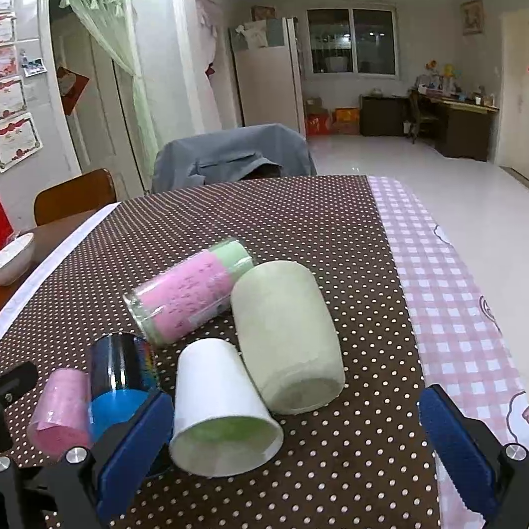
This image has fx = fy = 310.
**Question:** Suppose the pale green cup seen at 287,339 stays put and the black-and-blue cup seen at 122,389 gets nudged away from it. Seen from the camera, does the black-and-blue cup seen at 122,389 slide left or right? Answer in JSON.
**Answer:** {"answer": "left"}

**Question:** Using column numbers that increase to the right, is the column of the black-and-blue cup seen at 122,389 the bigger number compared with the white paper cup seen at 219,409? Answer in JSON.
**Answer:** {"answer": "no"}

